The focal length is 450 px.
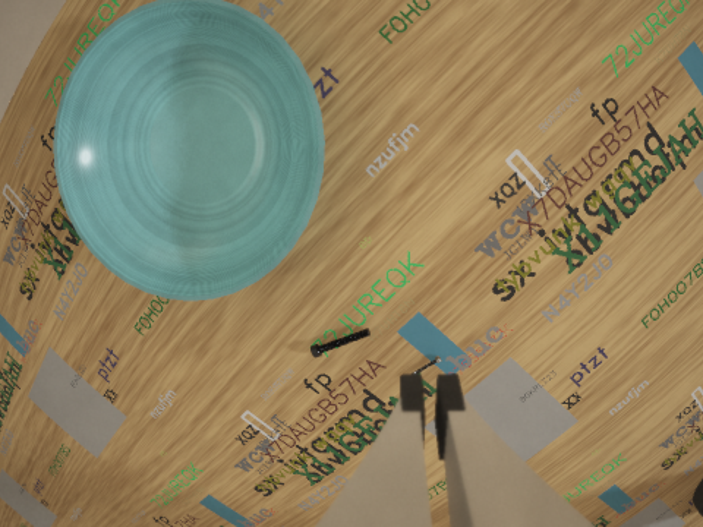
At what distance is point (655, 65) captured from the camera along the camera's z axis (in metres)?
0.23

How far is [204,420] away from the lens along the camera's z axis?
0.35 meters

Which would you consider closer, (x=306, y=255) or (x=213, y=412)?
(x=306, y=255)

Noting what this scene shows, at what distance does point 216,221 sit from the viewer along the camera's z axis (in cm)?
28.7

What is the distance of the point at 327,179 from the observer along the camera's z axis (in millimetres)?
279

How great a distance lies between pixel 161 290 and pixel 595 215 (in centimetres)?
28.3

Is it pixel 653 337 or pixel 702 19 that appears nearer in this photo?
pixel 702 19

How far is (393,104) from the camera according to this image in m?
0.26

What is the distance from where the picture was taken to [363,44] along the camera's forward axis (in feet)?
0.82

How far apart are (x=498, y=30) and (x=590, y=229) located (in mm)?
144

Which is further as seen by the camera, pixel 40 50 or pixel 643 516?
pixel 643 516

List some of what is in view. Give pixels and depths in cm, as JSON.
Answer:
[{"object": "bowl", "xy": [189, 148], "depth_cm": 27.5}, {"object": "bolt", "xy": [339, 343], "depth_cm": 30.8}]

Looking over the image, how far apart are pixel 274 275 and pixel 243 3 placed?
18.0cm

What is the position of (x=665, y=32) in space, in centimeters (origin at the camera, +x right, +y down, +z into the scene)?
(20.6, -15.6, 22.4)

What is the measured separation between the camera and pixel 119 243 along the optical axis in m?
0.27

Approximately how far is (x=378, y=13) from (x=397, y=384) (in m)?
0.25

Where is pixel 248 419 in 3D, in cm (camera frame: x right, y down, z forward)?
(-8.5, 12.5, 34.7)

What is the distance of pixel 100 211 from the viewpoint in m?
0.27
